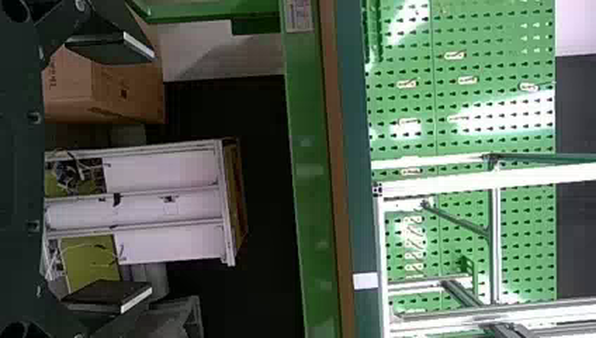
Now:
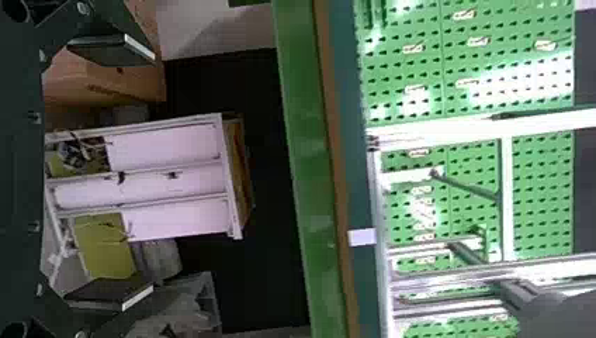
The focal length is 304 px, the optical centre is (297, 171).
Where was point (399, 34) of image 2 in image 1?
[394, 70]
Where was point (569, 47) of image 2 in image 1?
[551, 90]
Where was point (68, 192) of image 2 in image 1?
[60, 212]
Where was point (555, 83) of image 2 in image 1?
[539, 123]
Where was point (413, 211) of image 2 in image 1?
[404, 241]
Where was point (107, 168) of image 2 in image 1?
[102, 189]
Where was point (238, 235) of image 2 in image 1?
[231, 262]
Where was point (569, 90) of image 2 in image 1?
[551, 130]
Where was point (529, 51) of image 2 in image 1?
[514, 91]
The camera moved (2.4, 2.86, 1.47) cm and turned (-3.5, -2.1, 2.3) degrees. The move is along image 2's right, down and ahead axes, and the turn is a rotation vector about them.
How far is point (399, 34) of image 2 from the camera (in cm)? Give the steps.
Match in image 1: (394, 70)
Lens distortion: small
Without the rotation = (394, 70) rotated by (3.5, 2.1, -2.3) degrees = (404, 43)
Shift in y = 43 - 34 = 9 px, too small to triangulate
Depth by eye ~ 114.4 cm
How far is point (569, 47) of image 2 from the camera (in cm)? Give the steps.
Match in image 1: (551, 90)
Lens distortion: small
Without the rotation = (551, 90) rotated by (3.5, 2.1, -2.3) degrees = (572, 56)
Shift in y = 56 - 47 = 9 px, too small to triangulate
Depth by eye ~ 114.9 cm
